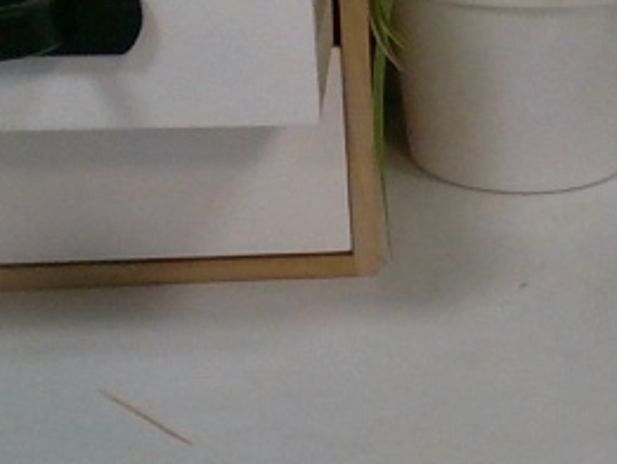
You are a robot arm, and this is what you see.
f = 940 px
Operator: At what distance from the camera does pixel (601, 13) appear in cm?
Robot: around 48.8 cm
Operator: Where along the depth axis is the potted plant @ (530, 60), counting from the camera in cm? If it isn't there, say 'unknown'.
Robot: around 50.6 cm
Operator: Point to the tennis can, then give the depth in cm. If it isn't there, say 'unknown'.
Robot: unknown
